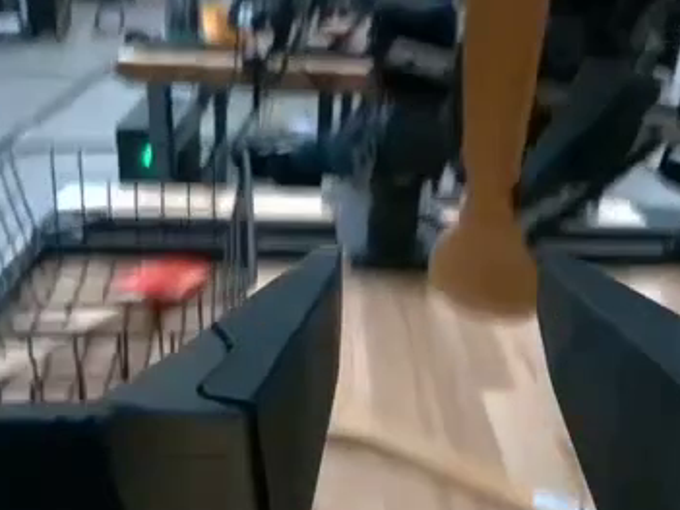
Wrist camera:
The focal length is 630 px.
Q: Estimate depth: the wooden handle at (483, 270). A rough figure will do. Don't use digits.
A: Nine inches
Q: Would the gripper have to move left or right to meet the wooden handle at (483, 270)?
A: Right
